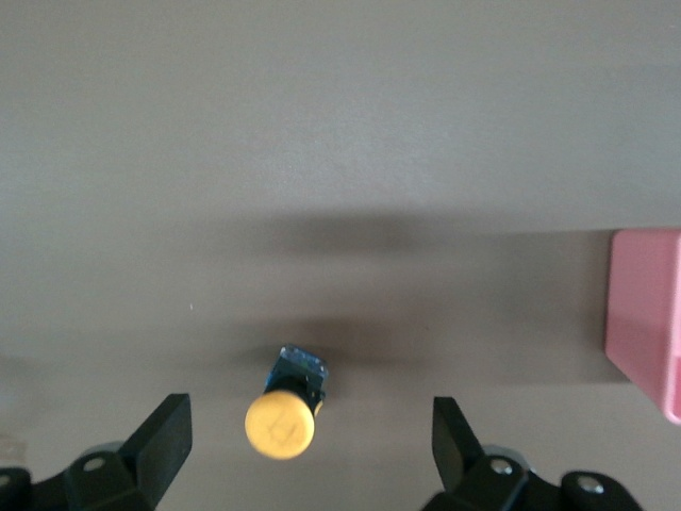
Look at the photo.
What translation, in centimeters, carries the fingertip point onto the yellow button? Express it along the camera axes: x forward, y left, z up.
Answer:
(6.1, 2.3, -3.1)
